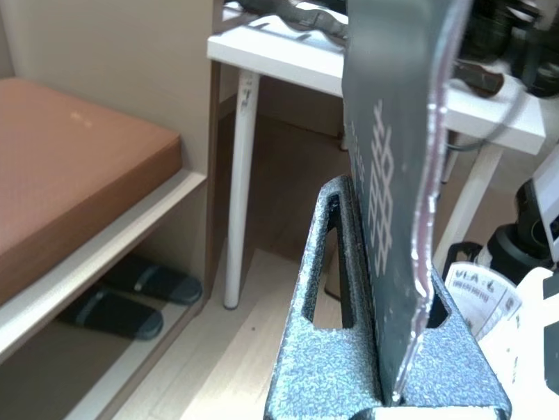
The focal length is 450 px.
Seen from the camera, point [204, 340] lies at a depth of 115.2 centimetres.
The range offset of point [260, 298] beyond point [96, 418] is 37.8 centimetres.
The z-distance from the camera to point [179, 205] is 92.8 centimetres.
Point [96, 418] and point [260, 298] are 50.6 centimetres apart.
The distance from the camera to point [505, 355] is 27.5 centimetres.
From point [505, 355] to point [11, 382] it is 96.6 centimetres.
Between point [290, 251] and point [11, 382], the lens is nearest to point [11, 382].
